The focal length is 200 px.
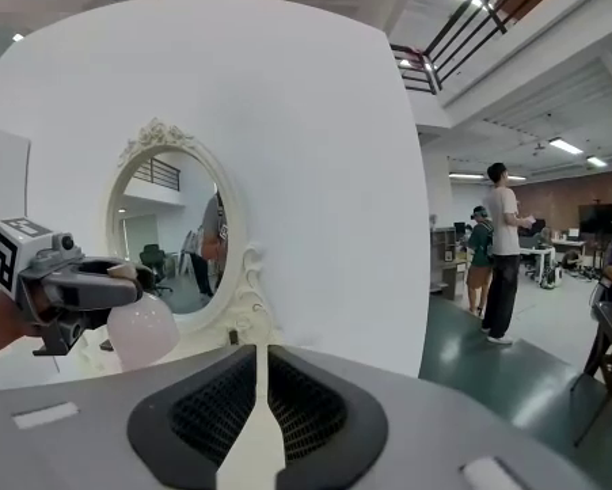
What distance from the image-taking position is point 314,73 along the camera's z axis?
0.581 metres

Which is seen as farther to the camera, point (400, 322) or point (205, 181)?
point (400, 322)

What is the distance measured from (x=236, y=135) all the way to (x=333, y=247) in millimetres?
466

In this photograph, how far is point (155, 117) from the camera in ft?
1.670

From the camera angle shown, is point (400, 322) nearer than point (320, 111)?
No

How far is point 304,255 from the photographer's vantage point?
2.095 ft

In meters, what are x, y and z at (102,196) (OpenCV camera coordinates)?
(-0.720, -0.179, 0.503)

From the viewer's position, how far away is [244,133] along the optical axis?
569 mm

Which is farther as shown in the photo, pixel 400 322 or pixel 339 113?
pixel 400 322

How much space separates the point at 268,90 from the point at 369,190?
46.3cm

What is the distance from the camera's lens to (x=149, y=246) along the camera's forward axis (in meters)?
0.590

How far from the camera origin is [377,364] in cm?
72.4

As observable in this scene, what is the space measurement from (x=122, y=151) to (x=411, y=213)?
1.031 m

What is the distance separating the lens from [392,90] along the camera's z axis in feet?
2.062

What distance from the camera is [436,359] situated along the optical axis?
1.720m

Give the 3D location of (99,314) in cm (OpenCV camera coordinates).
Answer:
(-20.8, 7.5, 14.0)

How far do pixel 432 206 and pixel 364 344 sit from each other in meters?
3.704

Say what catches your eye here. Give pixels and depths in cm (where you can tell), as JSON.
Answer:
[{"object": "bottle", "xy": [144, 329], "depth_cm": 15.6}, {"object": "hall", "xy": [498, 245]}]
